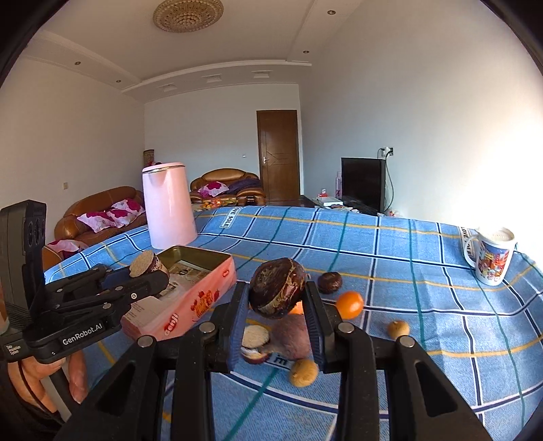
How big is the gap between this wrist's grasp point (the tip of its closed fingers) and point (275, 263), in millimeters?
21

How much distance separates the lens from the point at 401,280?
299 millimetres

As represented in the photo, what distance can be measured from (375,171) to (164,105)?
14.655 feet

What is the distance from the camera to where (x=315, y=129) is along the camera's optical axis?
3.301m

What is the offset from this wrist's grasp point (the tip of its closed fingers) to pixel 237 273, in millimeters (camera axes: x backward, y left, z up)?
(-232, 66, -34)

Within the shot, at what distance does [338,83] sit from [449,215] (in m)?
2.165

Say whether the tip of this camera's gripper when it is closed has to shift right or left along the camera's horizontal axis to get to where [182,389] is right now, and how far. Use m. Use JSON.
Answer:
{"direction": "left", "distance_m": 0.028}

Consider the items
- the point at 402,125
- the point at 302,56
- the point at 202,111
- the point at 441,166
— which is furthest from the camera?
the point at 202,111

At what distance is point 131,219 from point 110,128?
6.623 feet

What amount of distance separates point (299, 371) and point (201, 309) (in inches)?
6.33

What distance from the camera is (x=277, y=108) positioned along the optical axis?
394.9cm

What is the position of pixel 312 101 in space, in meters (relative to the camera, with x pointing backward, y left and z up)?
(-3.157, -0.691, 2.380)

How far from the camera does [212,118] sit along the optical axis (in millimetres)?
3796

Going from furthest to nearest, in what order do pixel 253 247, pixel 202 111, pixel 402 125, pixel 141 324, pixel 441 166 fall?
pixel 202 111, pixel 402 125, pixel 441 166, pixel 253 247, pixel 141 324

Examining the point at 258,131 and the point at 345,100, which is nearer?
the point at 345,100

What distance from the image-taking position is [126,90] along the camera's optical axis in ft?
8.384

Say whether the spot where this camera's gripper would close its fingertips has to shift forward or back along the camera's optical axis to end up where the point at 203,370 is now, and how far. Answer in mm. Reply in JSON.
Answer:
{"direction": "back", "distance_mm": 74}

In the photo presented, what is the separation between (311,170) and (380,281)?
12.645 ft

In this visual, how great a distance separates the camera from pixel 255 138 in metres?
4.109

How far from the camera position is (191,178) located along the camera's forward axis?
162.20 inches

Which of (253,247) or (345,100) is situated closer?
(253,247)

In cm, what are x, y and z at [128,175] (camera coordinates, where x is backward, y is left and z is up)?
(-318.8, 281.8, 113.0)

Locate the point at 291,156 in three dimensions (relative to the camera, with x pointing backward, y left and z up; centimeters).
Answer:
(-437.7, -37.0, 170.3)

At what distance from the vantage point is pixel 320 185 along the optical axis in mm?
3479

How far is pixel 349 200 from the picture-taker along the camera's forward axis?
80.71 inches

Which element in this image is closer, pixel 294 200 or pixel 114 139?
pixel 114 139

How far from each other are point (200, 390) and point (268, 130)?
4.656m
